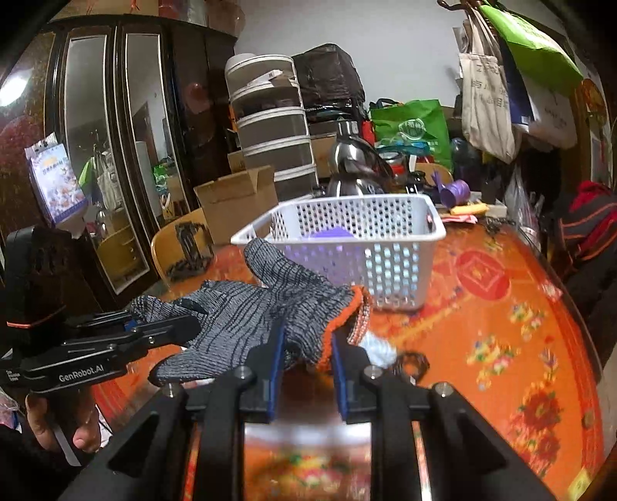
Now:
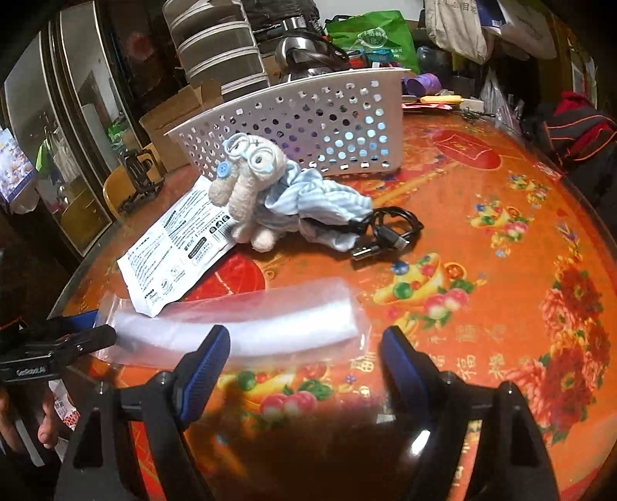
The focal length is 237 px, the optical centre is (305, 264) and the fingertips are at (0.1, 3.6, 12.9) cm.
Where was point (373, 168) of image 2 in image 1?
[402, 306]
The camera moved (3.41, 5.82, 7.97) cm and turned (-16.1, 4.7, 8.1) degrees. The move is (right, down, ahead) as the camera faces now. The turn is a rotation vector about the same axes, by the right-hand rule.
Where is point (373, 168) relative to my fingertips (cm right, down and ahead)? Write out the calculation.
Match in image 1: (402, 306)
Lens distortion: too large to triangulate
Depth ≈ 23.9 cm
Right of the camera ≈ 7.5 cm
Down from the camera ≈ -10.6 cm
From the fingertips = (right, down, depth) - fingertips = (7.5, -10.6, 23.9) - (0.1, 3.6, 12.9) = (7.4, -14.2, 11.0) cm
If I closed now, would that point be between the fingertips? no
